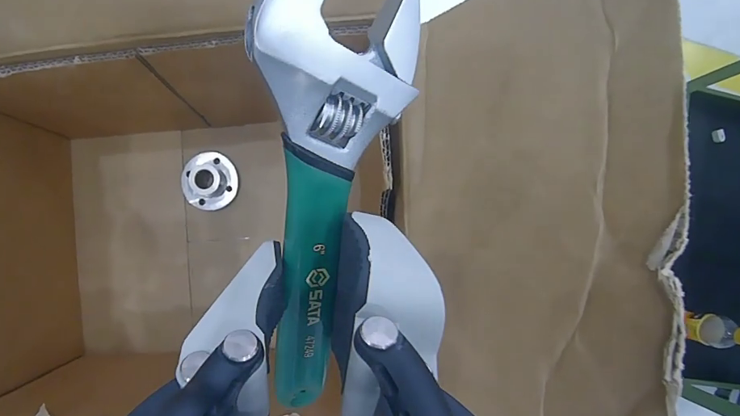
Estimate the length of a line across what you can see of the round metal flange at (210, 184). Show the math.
Actual span: about 5.7 cm
Edges: (210, 151), (210, 210)
Span in the image = 210 - 151 = 59 px
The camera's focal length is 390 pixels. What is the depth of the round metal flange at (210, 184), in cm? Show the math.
Distance from the camera = focal length * actual span / span in the image = 390 * 5.7 / 59 = 37.7 cm
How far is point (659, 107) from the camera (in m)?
0.125
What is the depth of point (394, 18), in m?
0.100
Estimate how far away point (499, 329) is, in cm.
17.4
